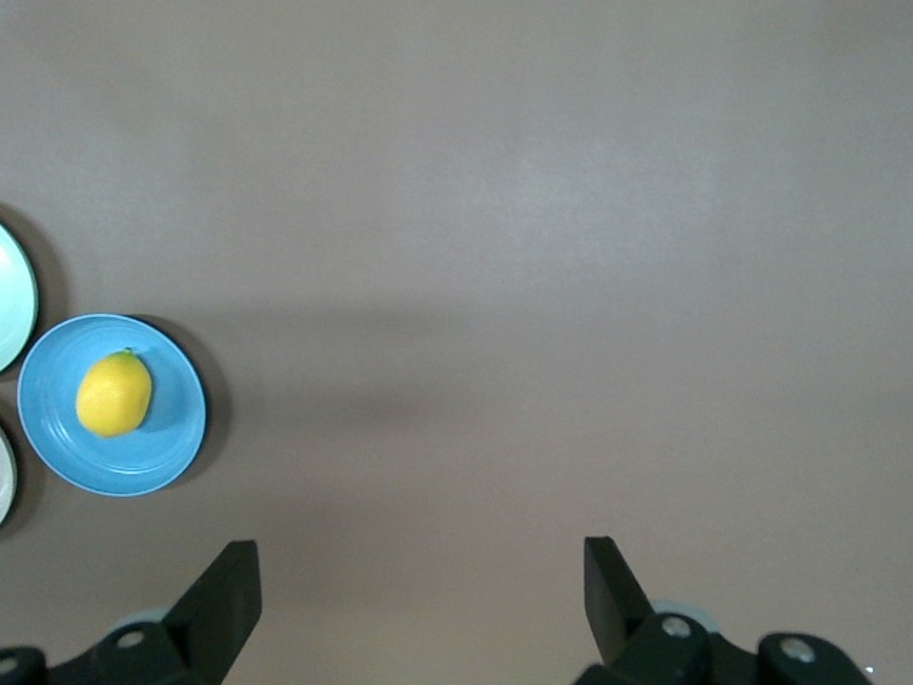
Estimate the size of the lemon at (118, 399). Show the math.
Actual span: about 6.9 cm
Edge pixels: (89, 370), (140, 421)
Span in the image = sqrt((140 - 89)^2 + (421 - 370)^2) = 72 px
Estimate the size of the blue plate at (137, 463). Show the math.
Actual span: about 19.3 cm
Edge pixels: (19, 405), (204, 405)
Span in the image = 204 - 19 = 185 px
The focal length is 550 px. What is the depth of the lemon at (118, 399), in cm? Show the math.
Distance from the camera = focal length * actual span / span in the image = 550 * 6.9 / 72 = 52.7 cm
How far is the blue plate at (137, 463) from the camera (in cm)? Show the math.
Distance from the camera = focal length * actual span / span in the image = 550 * 19.3 / 185 = 57.4 cm
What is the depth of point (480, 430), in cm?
59.4
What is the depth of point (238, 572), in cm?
13.4
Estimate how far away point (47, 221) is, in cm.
56.9
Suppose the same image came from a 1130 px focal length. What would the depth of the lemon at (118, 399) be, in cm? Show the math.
Distance from the camera = focal length * actual span / span in the image = 1130 * 6.9 / 72 = 108.3 cm
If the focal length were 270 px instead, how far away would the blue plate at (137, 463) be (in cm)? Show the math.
Distance from the camera = focal length * actual span / span in the image = 270 * 19.3 / 185 = 28.2 cm
